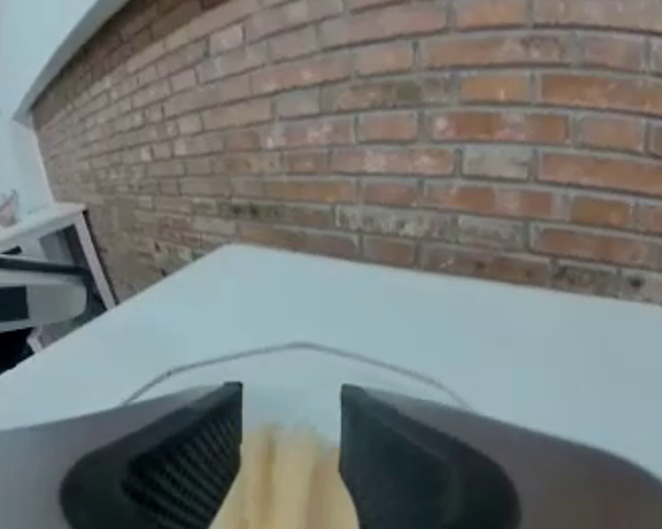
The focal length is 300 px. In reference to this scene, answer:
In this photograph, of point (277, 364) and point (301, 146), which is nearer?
point (277, 364)

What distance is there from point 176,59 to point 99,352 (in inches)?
30.18

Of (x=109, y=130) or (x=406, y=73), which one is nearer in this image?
(x=406, y=73)

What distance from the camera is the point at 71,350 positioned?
35.0cm

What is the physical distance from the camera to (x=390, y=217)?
59.7 cm

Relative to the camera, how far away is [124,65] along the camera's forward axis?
769mm

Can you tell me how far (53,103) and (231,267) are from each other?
170.9 centimetres

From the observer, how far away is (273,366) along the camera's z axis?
0.341 m

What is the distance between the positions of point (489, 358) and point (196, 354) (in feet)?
1.144

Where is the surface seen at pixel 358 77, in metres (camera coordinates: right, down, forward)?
(0.057, -0.340, 0.503)

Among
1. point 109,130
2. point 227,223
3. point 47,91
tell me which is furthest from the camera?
point 47,91

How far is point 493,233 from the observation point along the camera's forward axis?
1.709 ft

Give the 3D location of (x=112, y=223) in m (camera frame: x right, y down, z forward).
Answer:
(-1.057, -0.188, 1.246)

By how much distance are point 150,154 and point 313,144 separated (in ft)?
2.145

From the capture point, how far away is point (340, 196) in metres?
0.630

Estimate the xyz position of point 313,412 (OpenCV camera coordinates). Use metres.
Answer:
(-0.014, 0.144, 0.284)

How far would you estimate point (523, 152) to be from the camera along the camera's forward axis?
17.38 inches

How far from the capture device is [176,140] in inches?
31.32

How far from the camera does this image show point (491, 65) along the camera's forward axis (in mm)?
403

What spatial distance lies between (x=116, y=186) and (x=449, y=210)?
1288 mm

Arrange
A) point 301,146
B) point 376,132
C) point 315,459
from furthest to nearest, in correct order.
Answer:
point 301,146, point 376,132, point 315,459

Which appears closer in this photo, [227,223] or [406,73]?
[406,73]

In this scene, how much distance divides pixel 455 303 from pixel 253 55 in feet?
2.078
